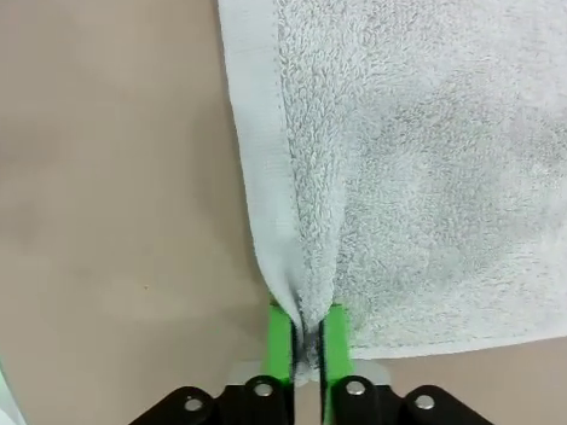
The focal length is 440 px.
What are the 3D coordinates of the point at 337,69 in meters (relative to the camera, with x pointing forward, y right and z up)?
(0.122, 0.016, 0.041)

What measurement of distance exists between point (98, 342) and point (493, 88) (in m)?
0.173

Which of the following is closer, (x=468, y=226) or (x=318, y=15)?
(x=318, y=15)

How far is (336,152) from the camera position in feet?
0.429

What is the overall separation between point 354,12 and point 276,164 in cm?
5.1

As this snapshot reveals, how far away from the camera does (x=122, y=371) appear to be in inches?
6.62

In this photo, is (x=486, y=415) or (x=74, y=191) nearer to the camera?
(x=74, y=191)

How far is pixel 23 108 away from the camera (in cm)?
13.0

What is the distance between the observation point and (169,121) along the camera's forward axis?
0.436 ft

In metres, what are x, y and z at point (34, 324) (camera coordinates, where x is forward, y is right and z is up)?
(0.161, -0.105, -0.046)

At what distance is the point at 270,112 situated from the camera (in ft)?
0.418

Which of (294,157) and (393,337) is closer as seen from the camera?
(294,157)

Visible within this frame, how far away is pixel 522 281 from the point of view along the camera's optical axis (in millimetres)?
150

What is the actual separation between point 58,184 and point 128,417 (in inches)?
4.36

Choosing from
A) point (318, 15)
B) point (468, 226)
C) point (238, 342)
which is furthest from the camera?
point (238, 342)

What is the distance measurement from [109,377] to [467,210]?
0.157 meters

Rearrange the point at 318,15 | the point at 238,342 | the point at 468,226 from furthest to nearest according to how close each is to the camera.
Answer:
the point at 238,342
the point at 468,226
the point at 318,15

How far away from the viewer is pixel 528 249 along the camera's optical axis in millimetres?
144

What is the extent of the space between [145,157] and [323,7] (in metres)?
0.072

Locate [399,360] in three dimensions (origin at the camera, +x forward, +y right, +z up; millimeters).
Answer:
(164, 46, -59)

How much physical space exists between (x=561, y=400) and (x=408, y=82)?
180mm

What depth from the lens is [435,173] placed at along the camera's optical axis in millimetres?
133

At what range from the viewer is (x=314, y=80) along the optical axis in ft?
0.404
